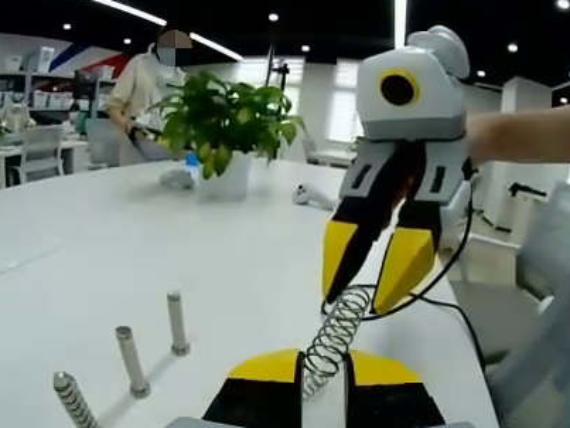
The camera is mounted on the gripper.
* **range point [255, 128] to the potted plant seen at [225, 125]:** 7 centimeters
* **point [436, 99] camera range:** 16 centimeters
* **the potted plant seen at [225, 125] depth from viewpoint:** 68 centimeters
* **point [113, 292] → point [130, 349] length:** 16 centimeters
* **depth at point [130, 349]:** 16 centimeters
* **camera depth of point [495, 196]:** 367 centimeters
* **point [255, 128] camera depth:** 70 centimeters
